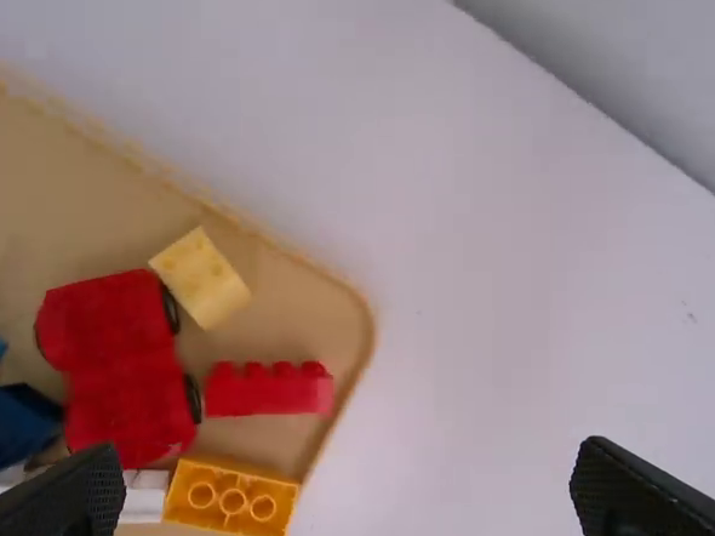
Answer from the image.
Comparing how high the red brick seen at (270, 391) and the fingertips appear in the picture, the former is higher.
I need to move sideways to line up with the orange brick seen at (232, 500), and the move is 6.0 centimetres to the left.
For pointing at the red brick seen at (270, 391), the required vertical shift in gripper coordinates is down.
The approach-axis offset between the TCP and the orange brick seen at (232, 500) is 10.3 centimetres.
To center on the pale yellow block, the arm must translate left.
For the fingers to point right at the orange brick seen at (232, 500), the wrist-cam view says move down.
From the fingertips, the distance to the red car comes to 17.1 centimetres.
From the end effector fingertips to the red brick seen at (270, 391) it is 15.1 centimetres.
